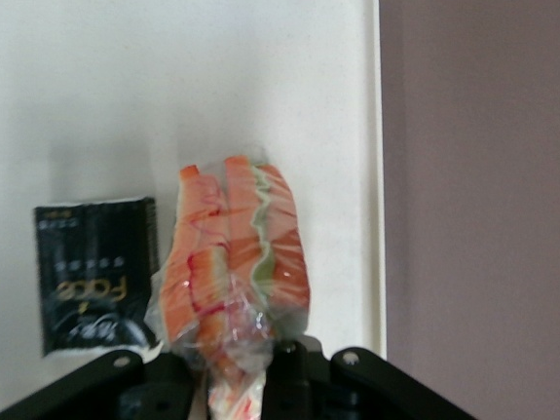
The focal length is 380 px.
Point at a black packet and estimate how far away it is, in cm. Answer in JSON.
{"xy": [89, 288], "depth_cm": 17.5}
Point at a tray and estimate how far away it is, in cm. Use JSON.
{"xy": [152, 50], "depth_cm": 20.9}
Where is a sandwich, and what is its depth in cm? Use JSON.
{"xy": [236, 264], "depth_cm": 12.0}
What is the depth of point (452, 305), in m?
0.215
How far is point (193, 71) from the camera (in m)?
0.210
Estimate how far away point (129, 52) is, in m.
0.208
